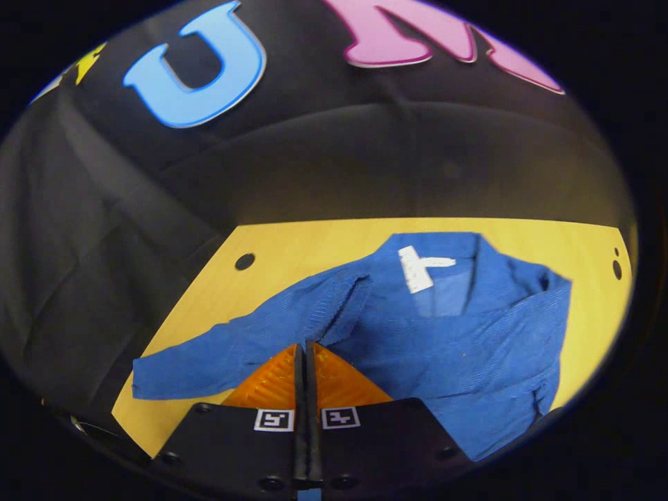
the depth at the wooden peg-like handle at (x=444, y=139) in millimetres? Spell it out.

not in the image

Find a blue long-sleeved garment and give the pixel.

(x=445, y=326)

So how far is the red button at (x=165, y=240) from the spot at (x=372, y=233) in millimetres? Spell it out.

not in view

